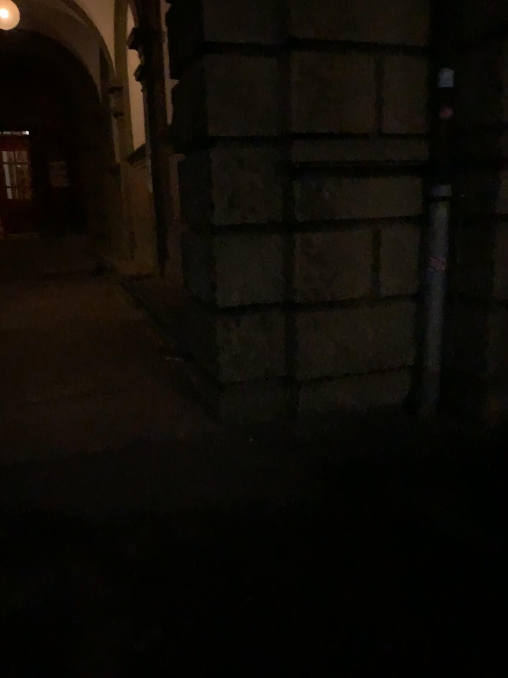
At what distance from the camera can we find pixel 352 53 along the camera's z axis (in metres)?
3.32

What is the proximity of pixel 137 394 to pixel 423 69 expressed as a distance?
2.98 meters

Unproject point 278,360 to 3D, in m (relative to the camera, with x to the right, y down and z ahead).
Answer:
(0.16, 0.19, 3.70)

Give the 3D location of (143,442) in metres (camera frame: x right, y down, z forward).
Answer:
(-0.69, 0.69, 3.54)

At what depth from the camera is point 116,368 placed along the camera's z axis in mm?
4918

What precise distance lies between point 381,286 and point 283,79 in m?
1.41

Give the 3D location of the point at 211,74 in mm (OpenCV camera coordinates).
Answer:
(-238, -1483, 3260)

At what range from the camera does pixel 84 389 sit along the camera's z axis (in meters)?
4.43

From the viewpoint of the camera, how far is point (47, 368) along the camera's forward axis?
4875 millimetres

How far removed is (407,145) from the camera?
140 inches

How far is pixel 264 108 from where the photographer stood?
3375mm

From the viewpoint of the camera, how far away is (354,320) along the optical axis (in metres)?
3.71

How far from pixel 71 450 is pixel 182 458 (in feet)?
2.34

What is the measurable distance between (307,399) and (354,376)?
1.20 ft

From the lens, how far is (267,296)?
361 cm

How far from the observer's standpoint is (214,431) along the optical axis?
3.64 meters
